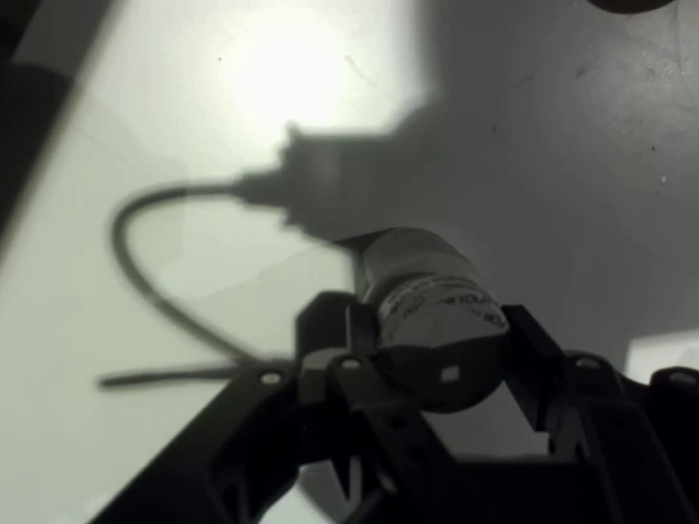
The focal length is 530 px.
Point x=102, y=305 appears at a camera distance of two hundred thirty-nine millimetres.
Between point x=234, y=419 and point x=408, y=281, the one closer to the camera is point x=234, y=419.
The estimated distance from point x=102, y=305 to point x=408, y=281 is one hundred fifty-two millimetres.
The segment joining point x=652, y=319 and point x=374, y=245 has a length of one hundred thirty millimetres.
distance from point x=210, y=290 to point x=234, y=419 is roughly one hundred forty-one millimetres
